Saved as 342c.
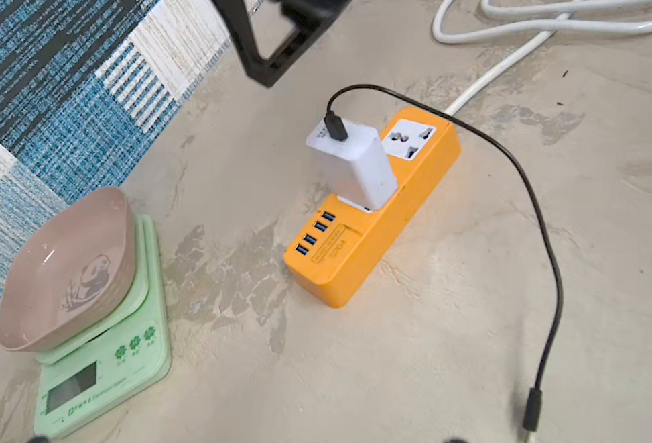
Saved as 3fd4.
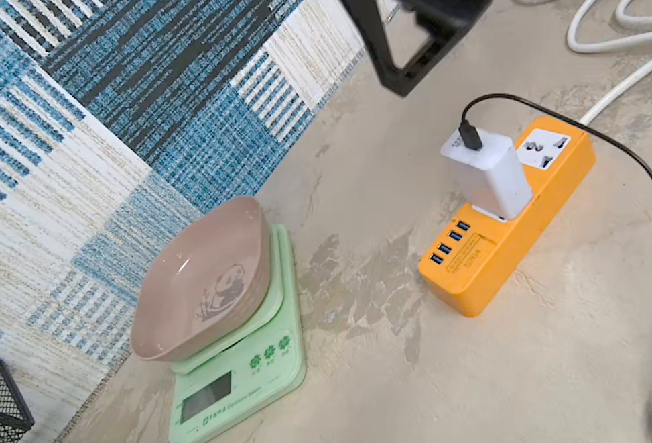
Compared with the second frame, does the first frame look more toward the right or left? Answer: right
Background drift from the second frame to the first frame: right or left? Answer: left
